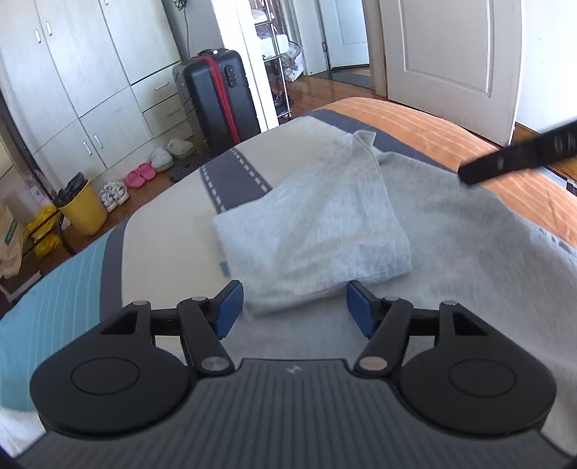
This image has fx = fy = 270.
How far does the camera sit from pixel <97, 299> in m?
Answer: approx. 0.239 meters
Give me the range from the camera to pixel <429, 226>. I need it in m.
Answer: approx. 0.201 meters
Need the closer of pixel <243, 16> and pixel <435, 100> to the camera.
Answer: pixel <243, 16>
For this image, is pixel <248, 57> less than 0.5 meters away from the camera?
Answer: no
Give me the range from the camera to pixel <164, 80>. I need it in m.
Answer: approx. 1.296 meters
